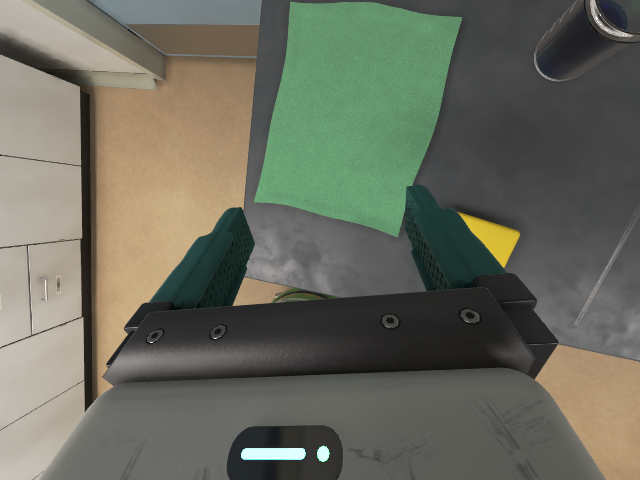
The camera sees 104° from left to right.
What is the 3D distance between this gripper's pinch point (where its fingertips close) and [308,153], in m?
0.28

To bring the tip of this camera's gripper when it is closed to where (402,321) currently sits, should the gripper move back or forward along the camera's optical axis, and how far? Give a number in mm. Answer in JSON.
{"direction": "back", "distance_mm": 94}

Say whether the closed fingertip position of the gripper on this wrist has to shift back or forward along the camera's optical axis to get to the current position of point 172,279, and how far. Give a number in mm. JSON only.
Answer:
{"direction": "back", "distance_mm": 51}

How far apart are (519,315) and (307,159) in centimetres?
37.2

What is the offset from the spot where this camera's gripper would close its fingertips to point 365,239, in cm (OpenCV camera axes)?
(7.0, 1.3, 24.8)

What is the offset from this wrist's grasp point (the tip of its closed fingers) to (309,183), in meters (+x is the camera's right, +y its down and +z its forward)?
(-0.019, -0.077, 0.252)

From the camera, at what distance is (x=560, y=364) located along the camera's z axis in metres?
1.14

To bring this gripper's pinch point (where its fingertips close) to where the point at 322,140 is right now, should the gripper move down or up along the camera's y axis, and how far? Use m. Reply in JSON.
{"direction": "up", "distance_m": 0.141}

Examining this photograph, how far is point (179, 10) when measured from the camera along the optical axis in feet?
3.18

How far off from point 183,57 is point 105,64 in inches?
15.09

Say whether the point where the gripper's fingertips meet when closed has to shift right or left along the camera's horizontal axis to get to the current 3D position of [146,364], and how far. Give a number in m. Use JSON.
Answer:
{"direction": "left", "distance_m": 0.044}

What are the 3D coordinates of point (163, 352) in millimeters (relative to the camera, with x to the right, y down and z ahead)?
(-39, 28, 62)

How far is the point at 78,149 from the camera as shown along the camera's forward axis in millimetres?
1414

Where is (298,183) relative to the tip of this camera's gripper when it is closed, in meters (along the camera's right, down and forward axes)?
(-0.037, -0.078, 0.256)

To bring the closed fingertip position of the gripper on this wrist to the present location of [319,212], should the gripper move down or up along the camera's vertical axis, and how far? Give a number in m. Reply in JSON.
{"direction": "up", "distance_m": 0.030}

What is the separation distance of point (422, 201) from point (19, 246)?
1.90 m

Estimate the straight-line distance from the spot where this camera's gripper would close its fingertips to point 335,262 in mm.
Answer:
269

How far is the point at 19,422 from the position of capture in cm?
136.1

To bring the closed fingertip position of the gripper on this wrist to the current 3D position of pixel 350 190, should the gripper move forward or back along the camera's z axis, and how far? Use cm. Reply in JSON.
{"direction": "forward", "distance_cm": 24.0}

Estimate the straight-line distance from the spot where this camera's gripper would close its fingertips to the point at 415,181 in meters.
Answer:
0.27
